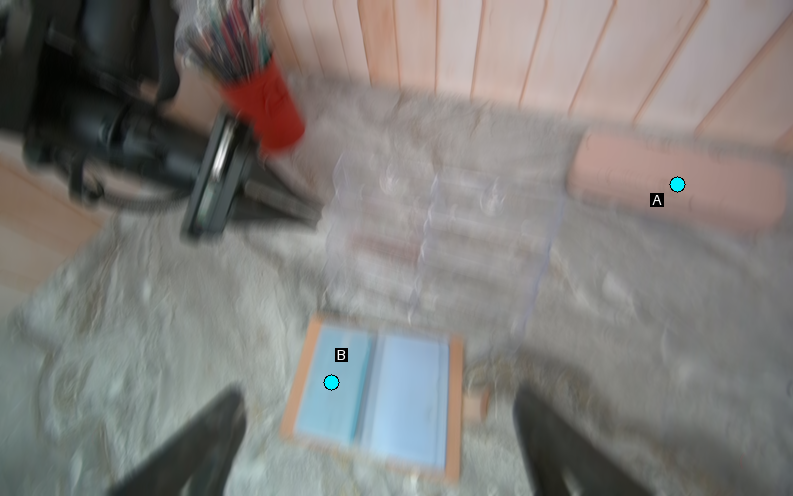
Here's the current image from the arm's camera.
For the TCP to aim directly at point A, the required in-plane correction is 29.3 cm to the right and 1.5 cm up.
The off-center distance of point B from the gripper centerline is 4.9 cm to the left.
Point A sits 27.5 cm from the camera.
